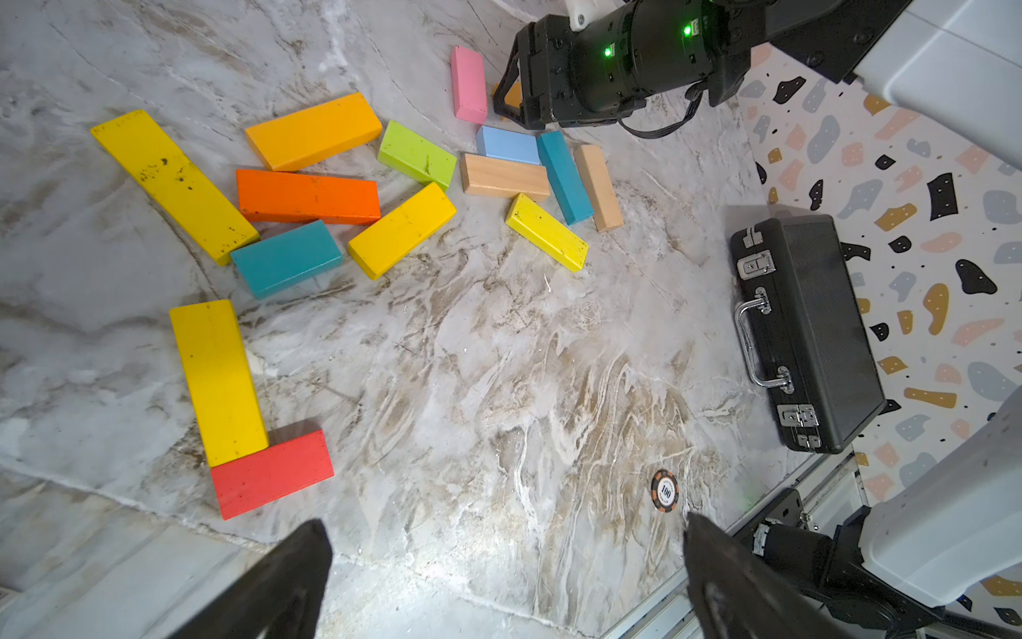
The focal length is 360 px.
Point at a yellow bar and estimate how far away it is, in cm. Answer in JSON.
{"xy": [530, 220], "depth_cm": 34.4}
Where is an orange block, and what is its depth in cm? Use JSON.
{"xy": [278, 196], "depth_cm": 24.8}
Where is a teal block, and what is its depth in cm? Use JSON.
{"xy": [289, 258], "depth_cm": 24.4}
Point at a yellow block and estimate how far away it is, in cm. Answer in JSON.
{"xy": [129, 136], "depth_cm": 21.7}
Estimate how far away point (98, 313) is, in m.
0.21
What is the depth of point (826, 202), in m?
0.56
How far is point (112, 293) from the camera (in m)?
0.21
